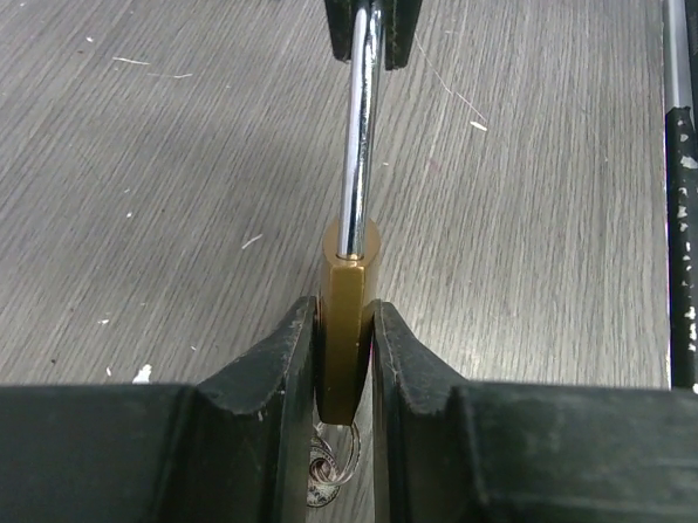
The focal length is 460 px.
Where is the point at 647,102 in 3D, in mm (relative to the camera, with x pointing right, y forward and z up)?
(160, 244, 86)

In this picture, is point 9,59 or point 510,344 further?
point 9,59

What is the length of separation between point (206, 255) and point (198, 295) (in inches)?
0.66

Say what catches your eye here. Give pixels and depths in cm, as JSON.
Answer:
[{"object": "key", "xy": [344, 355], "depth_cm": 11.6}, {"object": "brass padlock", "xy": [347, 314], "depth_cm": 11.2}]

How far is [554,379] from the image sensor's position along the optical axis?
0.175 meters

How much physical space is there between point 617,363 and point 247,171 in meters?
0.171

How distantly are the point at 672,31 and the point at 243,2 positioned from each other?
0.253 metres

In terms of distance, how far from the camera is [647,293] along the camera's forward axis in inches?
7.70

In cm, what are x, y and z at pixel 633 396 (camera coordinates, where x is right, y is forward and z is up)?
(2.2, 3.5, -1.0)

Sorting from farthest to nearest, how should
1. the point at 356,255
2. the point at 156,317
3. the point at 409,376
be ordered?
the point at 156,317
the point at 356,255
the point at 409,376

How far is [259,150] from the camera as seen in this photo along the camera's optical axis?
0.204 metres

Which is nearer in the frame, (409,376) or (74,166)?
(409,376)

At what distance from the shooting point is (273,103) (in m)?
0.216

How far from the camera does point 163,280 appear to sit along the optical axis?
0.174 m

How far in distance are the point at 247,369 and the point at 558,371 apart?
136 millimetres

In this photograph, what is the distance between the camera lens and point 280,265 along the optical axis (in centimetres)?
18.2

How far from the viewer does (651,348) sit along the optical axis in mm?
185

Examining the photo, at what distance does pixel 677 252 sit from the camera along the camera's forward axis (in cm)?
20.7
